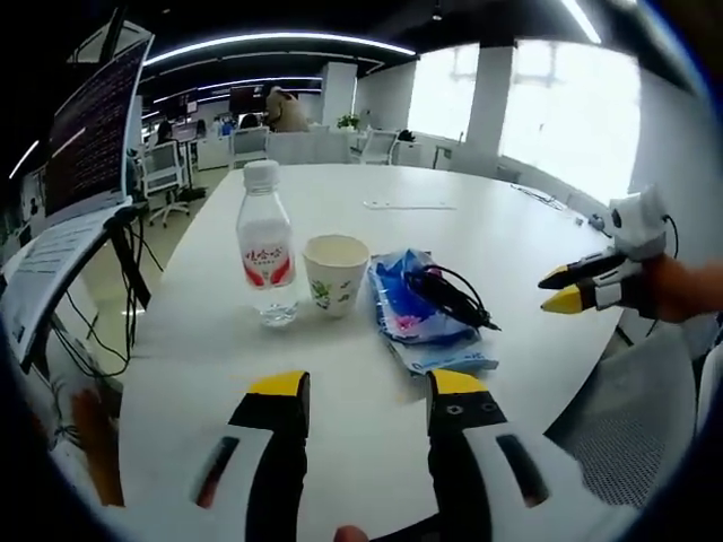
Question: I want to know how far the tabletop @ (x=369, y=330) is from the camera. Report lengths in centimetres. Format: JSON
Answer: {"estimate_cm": 27.0}

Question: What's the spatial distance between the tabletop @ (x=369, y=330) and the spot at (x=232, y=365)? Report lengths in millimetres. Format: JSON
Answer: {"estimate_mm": 160}

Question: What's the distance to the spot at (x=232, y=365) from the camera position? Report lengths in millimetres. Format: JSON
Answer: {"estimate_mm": 203}

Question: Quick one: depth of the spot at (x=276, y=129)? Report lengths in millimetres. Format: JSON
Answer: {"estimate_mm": 2055}

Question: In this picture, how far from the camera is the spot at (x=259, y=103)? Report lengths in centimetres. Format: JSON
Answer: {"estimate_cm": 242.8}

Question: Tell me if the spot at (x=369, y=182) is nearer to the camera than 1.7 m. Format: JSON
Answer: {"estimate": true}

